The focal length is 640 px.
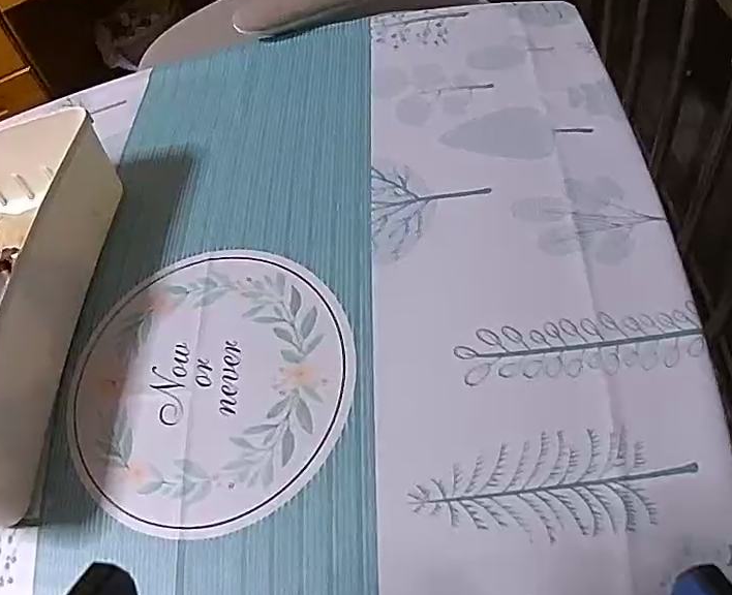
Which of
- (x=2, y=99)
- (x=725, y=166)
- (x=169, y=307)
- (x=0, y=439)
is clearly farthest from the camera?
(x=2, y=99)

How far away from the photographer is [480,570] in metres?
0.305

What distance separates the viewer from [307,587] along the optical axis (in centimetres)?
31.7

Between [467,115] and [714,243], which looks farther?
[714,243]

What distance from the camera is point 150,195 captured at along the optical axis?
1.655 ft

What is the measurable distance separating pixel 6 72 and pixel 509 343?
1.372 meters

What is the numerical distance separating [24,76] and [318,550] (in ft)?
4.493

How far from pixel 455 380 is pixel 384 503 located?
0.273 feet

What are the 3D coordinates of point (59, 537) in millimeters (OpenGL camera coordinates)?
(-203, -149, -358)

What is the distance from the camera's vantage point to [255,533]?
0.338 m

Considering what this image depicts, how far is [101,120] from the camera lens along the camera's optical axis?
58.5 cm

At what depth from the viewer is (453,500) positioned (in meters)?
0.329

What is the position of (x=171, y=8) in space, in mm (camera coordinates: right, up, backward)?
(-526, 791, -1537)

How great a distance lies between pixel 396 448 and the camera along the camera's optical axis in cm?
35.1

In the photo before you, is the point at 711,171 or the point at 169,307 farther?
the point at 711,171

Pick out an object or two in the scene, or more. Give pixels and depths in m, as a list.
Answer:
- cream plastic bin (46, 284): 0.405 m

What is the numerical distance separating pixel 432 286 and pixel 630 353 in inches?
5.13

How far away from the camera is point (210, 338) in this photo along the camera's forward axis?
0.415 m
